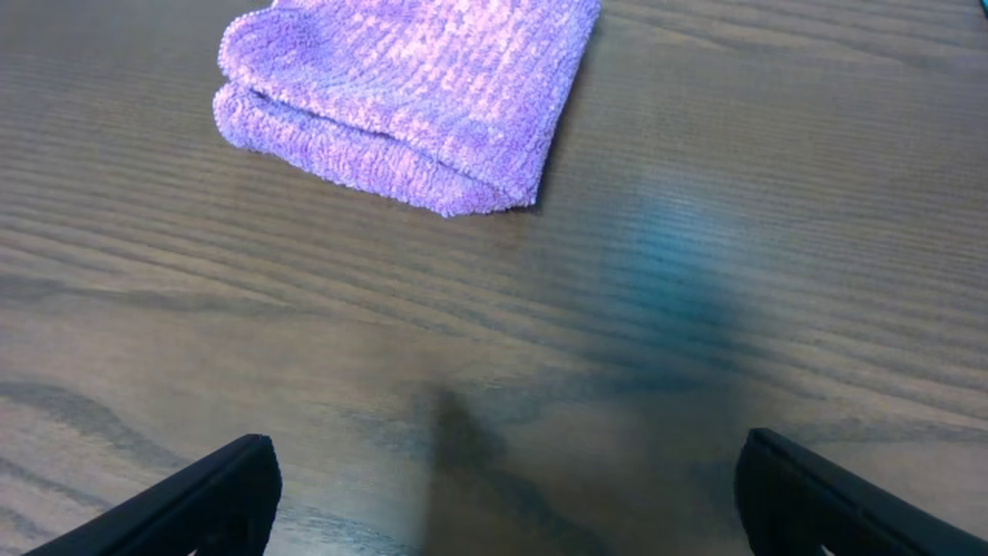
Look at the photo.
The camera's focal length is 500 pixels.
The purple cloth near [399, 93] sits 16.9 cm from the gripper's fingertips.
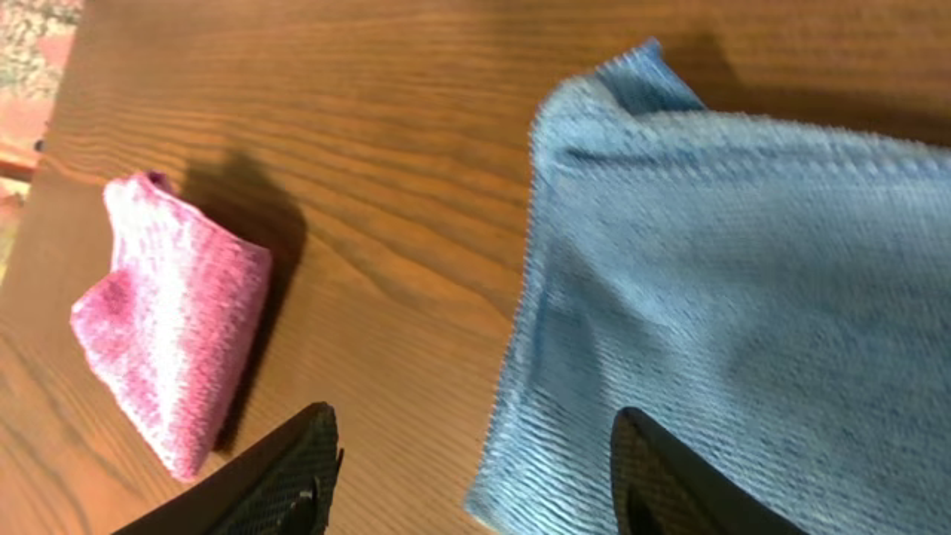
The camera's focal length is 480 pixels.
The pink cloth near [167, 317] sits 24.4 cm from the gripper's fingertips.
